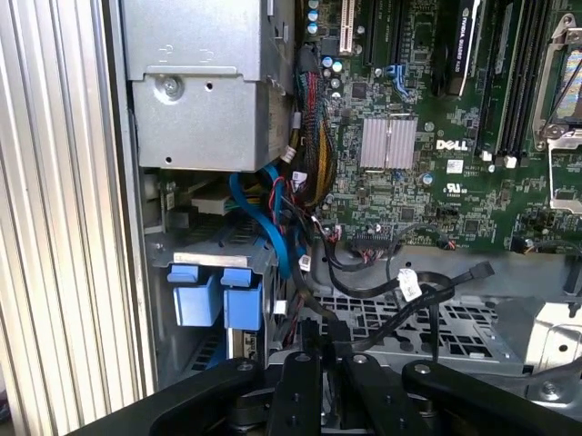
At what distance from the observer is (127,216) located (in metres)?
0.192

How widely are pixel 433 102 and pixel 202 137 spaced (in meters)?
0.208

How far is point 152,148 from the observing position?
0.602 ft

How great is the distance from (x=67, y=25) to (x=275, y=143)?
25.9cm

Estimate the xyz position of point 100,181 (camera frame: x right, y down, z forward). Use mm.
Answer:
(-201, -43, 374)

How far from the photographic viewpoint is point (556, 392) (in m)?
0.270

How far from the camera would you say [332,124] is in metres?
0.308

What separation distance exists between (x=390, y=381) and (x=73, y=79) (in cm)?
39.5

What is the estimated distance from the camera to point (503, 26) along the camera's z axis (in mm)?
262

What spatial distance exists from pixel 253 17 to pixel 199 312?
0.163m

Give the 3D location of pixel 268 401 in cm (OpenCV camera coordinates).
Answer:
(-0.6, 5.0, 10.0)

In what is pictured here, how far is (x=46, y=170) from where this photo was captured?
37.5 cm

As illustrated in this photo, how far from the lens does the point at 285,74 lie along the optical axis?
24.6cm

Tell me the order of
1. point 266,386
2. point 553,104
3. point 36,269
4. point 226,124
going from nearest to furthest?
point 266,386 → point 226,124 → point 553,104 → point 36,269

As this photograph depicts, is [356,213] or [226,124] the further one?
[356,213]

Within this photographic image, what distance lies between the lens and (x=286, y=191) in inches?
10.28

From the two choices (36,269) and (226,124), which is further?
(36,269)

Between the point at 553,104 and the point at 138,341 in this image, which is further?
the point at 553,104

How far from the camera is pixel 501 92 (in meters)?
0.267

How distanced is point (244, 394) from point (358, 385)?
0.106 ft

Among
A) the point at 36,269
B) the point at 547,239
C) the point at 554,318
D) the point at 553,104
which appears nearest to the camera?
the point at 554,318

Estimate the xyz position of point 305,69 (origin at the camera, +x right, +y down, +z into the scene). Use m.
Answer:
(0.009, -0.100, 0.234)

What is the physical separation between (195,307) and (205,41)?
14.6 centimetres
